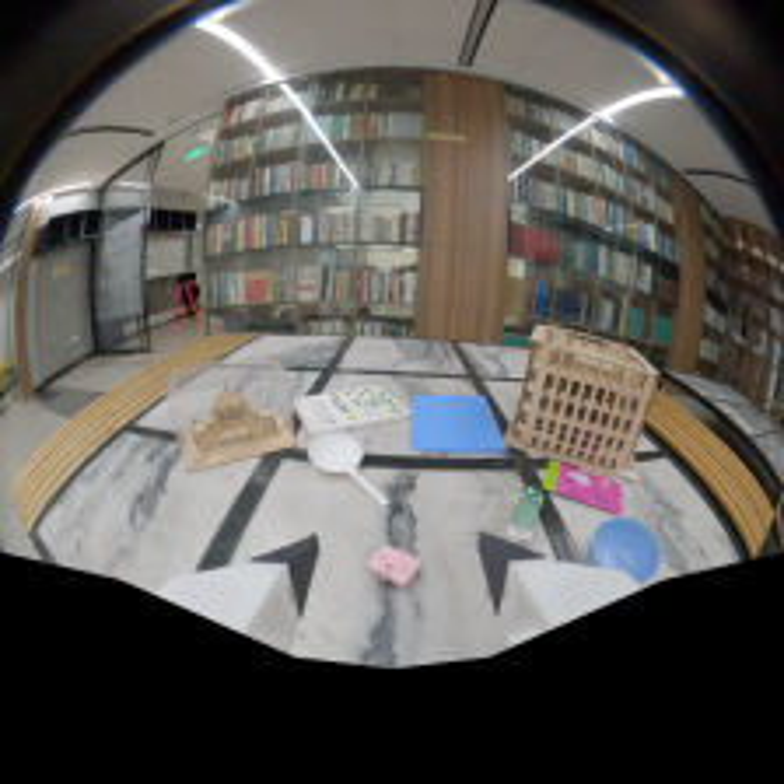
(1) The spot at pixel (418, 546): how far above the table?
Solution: roughly 0.0 cm
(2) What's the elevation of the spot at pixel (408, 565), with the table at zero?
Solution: roughly 3.5 cm
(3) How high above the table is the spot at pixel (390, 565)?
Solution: roughly 3.3 cm
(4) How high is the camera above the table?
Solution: roughly 40.6 cm
